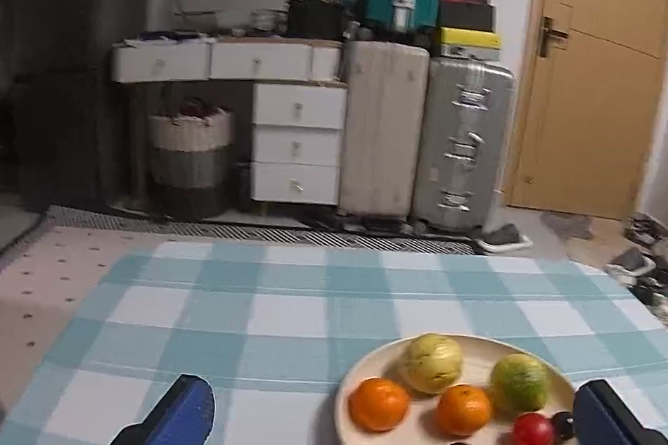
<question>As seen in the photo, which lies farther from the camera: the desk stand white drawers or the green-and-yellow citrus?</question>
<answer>The desk stand white drawers lie farther out.</answer>
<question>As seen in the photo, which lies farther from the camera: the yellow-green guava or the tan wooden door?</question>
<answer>The tan wooden door lies farther out.</answer>
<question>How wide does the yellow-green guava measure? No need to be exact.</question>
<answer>Somewhere near 5cm.</answer>
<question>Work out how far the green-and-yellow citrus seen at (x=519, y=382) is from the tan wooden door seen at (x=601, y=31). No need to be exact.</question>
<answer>232cm</answer>
